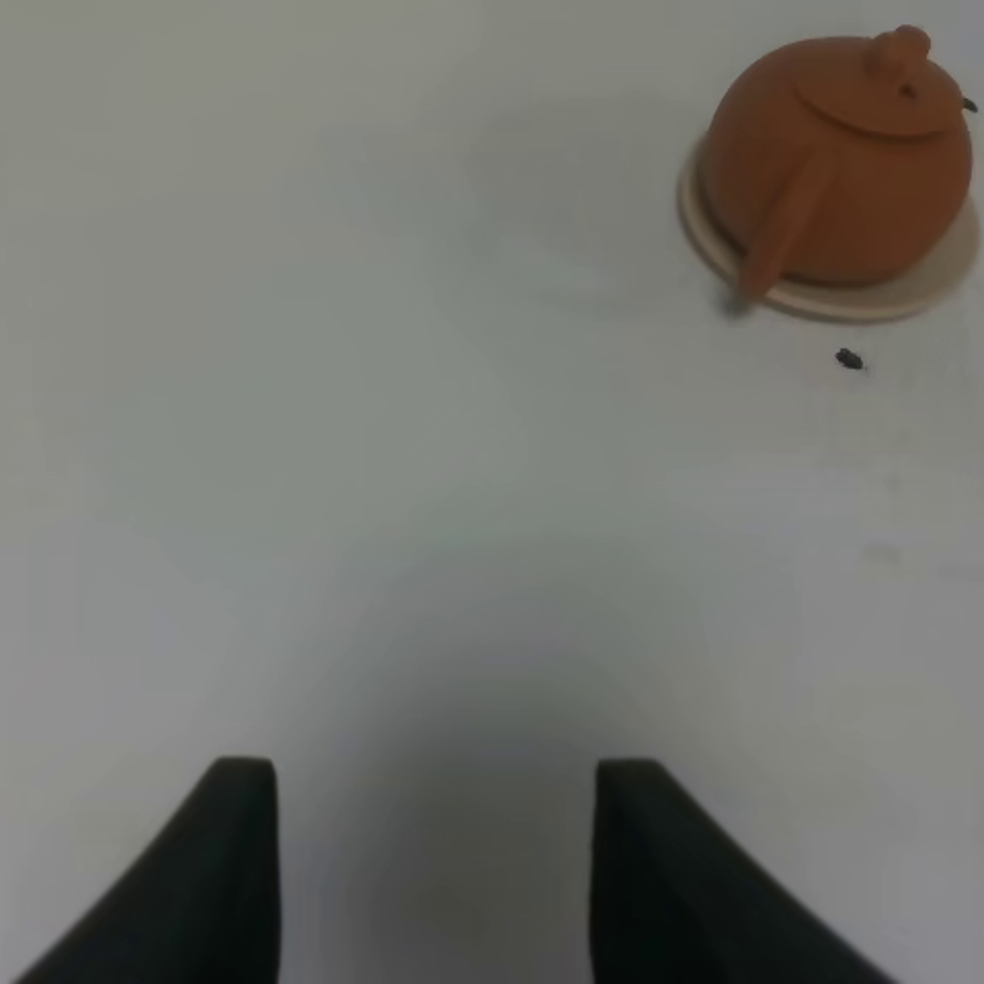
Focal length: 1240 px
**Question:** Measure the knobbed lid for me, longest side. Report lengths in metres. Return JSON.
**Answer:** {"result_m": 0.05}

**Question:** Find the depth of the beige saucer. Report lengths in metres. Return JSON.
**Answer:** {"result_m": 0.46}

